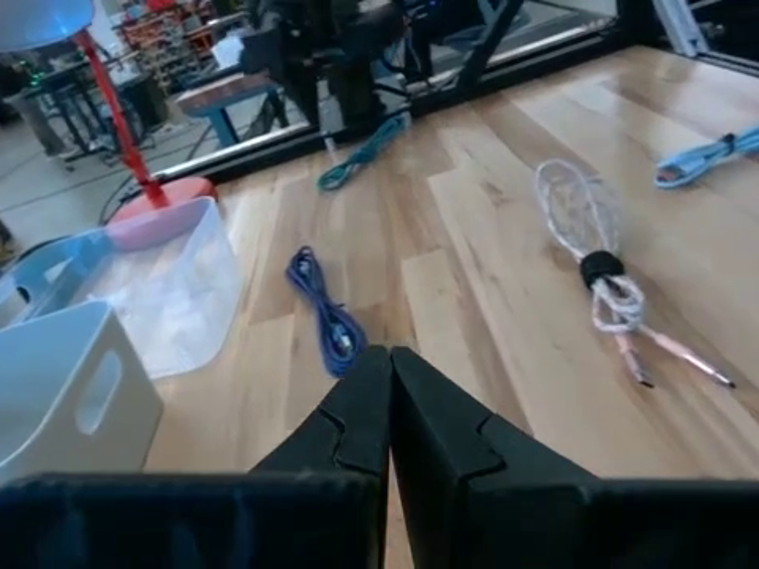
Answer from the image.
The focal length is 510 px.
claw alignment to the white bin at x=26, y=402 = 24.6 cm left, 14.8 cm down.
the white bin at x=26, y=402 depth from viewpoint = 37.0 cm.
